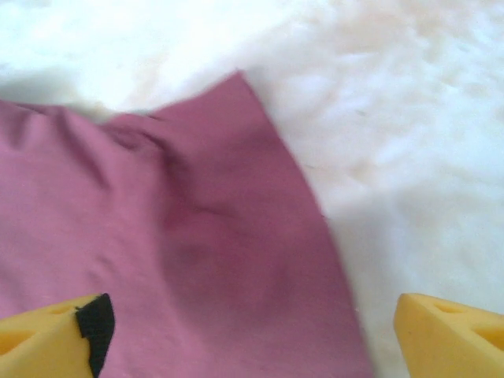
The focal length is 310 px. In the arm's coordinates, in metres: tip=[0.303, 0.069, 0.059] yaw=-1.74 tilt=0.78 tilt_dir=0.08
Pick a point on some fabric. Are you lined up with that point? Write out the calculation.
Fabric: at (181, 212)
Spot straight below the gripper: (280, 301)
Gap right in the picture ≈ -0.052 m
Gap up in the picture ≈ 0.046 m
Picture right, in the arm's axes = (cos(yaw), sin(yaw)) = (cos(-1.74), sin(-1.74)) = (-0.168, -0.986)
Picture up, in the arm's axes = (-sin(yaw), cos(yaw)) = (0.986, -0.168)
Move = gap right × picture right + gap up × picture up = -0.052 × (-0.168, -0.986) + 0.046 × (0.986, -0.168) = (0.054, 0.044) m
Target = tip + move = (0.303, 0.069) + (0.054, 0.044) = (0.357, 0.113) m
Length of the move = √(0.054² + 0.044²) = 0.070 m
Lined up (within 0.02 m)? 0.070 ≥ 0.02, so no
